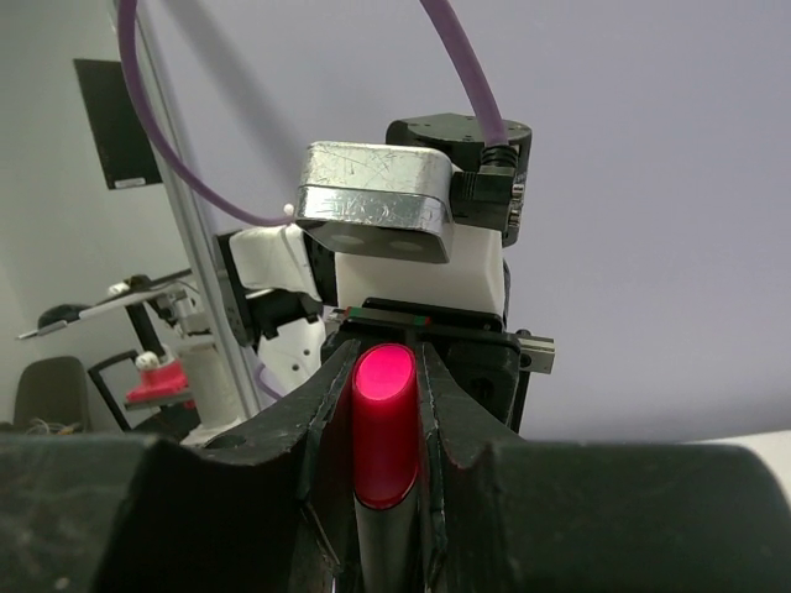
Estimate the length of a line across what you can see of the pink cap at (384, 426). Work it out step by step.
Real size ≈ 1.1 cm
Edge pixels: (352, 427), (418, 425)
Size in the image = √((418 − 352)² + (427 − 425)²) = 66 px
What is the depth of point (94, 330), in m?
2.290
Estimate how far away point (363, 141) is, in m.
0.664
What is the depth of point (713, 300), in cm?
67.6
